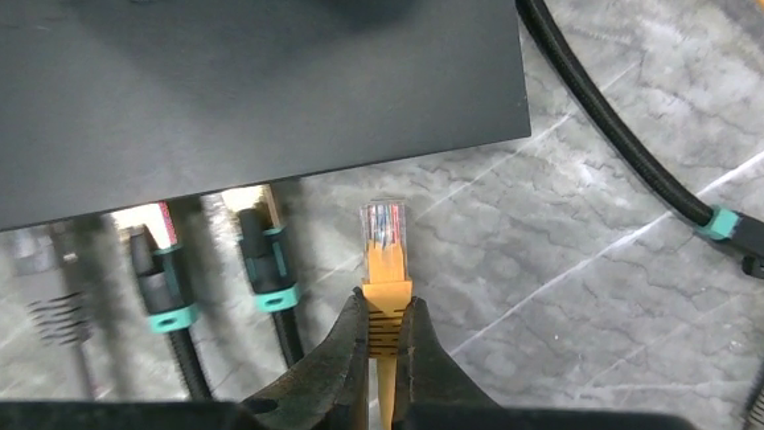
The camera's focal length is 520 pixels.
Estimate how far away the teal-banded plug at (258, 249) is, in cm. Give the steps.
Actual size ≈ 1.2 cm
Edges: (243, 254), (285, 241)
Size in pixels = √((285 - 243)² + (254 - 241)²) = 44 px
Depth = focal length × actual size / size in pixels = 520 × 1.2 / 44 = 14.2 cm
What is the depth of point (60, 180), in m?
0.122
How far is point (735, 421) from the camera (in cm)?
16.7
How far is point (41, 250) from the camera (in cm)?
13.4
